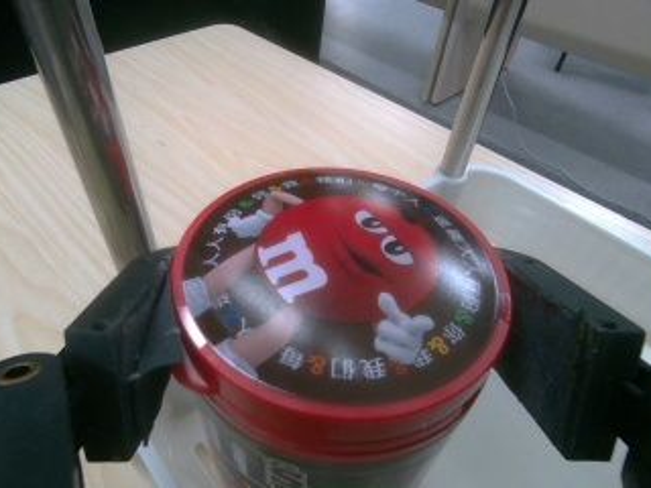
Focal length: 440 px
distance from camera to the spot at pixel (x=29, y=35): 2.7 inches.
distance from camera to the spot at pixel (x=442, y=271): 3.3 inches.
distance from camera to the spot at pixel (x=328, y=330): 2.7 inches.
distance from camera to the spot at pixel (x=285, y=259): 3.1 inches.
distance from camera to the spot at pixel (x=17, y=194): 11.9 inches.
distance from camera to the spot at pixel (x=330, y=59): 78.3 inches.
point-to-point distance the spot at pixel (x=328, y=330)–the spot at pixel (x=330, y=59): 82.4 inches.
